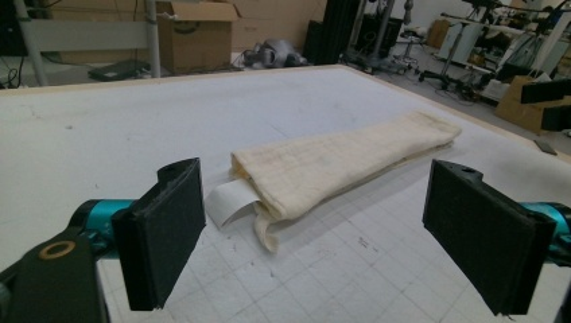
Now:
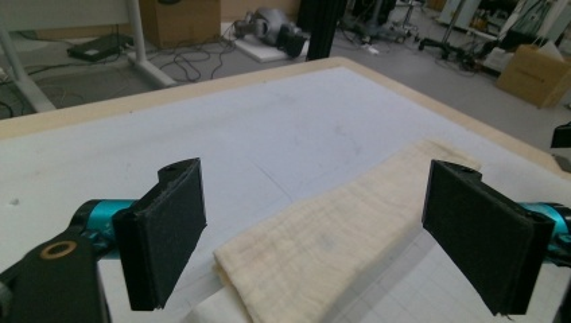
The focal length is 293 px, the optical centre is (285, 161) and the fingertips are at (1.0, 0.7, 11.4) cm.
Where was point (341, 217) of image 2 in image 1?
[337, 149]
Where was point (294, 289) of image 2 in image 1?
[296, 184]
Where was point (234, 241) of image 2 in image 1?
[248, 149]
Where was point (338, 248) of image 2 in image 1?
[334, 164]
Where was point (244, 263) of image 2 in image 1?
[256, 162]
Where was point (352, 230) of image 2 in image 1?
[345, 156]
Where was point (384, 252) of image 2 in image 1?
[372, 169]
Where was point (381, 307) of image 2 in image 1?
[370, 210]
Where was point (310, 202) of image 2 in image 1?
[311, 137]
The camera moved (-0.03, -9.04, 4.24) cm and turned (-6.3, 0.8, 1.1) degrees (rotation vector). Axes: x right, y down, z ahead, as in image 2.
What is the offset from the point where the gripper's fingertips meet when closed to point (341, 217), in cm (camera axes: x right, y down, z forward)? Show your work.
In image 1: (337, 149)
Lens distortion: small
Without the rotation = (337, 149) rotated by (6.3, -0.8, -1.1) degrees = (333, 116)
Disparity in y = 116 - 217 = -101 px
Pixels from centre = 116 - 161 = -45 px
Depth = (focal length · move down - pixels from centre · move ahead) / disparity = (293 · (-9.04) - (-45) · 4.24) / (-101) = (-2648.72 - (-190.8)) / (-101) = -2457.92 / (-101) = 24.3 cm
Right of the camera = (x - centre x) · depth / focal length = (341 - 285) · 24.3 / 293 = 4.6 cm
Down from the camera = (y - centre y) · depth / focal length = (217 - 161) · 24.3 / 293 = 4.6 cm
From the fingertips = (right, down, depth) - fingertips = (4.6, 4.6, 24.3) - (1.0, 0.7, 11.4) = (3.6, 3.9, 12.9) cm
Would the fingertips close on that exact spot? no
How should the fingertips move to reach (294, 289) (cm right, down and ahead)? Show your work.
In image 1: (296, 184)
Lens distortion: small
Without the rotation = (296, 184) rotated by (6.3, -0.8, -1.1) degrees = (292, 152)
Disparity in y = 152 - 289 = -137 px
Pixels from centre = 152 - 161 = -9 px
Depth = (focal length · move down - pixels from centre · move ahead) / disparity = (293 · (-9.04) - (-9) · 4.24) / (-137) = (-2648.72 - (-38.16)) / (-137) = -2610.56 / (-137) = 19.1 cm
Right of the camera = (x - centre x) · depth / focal length = (294 - 285) · 19.1 / 293 = 0.6 cm
Down from the camera = (y - centre y) · depth / focal length = (289 - 161) · 19.1 / 293 = 8.3 cm
From the fingertips = (right, down, depth) - fingertips = (0.6, 8.3, 19.1) - (1.0, 0.7, 11.4) = (-0.4, 7.6, 7.7) cm
Would the fingertips close on that exact spot? no
